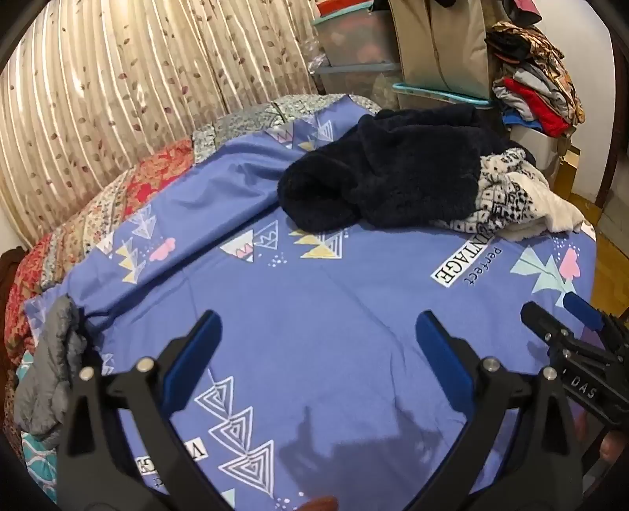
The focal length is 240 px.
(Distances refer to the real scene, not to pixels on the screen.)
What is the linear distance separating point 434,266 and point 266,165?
0.441 m

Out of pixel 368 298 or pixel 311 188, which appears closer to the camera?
pixel 368 298

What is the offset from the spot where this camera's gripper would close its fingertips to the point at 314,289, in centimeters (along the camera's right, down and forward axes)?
(-0.4, 3.1, 26.4)

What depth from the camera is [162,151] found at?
689mm

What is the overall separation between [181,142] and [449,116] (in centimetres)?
82.3

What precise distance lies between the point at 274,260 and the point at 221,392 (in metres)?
0.267

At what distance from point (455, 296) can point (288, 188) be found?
0.358 metres

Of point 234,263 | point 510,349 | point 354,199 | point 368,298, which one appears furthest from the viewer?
point 234,263

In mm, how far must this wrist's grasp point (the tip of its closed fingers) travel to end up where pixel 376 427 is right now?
209

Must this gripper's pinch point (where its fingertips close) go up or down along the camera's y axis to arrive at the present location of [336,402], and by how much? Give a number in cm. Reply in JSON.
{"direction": "down", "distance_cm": 15.6}

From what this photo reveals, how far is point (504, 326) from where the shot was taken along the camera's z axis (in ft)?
0.807

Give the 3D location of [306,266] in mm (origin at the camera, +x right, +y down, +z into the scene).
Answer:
(-19, 31, 436)

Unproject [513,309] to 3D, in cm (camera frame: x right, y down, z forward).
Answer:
(28.1, 8.6, 25.4)

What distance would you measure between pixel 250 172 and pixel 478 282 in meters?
0.538

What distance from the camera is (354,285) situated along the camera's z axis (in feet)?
1.244

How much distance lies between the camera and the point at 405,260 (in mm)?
381

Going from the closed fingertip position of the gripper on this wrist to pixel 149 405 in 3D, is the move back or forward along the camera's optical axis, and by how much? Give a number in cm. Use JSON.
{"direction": "back", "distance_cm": 8.4}

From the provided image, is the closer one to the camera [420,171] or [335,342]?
[335,342]

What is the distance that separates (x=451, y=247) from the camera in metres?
0.370

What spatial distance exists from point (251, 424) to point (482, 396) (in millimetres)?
314

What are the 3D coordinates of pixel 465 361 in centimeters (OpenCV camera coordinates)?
(5.4, 4.1, 7.0)

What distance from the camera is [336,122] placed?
63.0 centimetres

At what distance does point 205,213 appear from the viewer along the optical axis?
535 millimetres

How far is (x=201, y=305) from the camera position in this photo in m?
0.433

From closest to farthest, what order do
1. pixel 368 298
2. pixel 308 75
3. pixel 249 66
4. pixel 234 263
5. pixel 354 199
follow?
pixel 368 298 < pixel 354 199 < pixel 234 263 < pixel 249 66 < pixel 308 75

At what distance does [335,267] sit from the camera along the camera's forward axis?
41.7cm

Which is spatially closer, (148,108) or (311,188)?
(311,188)
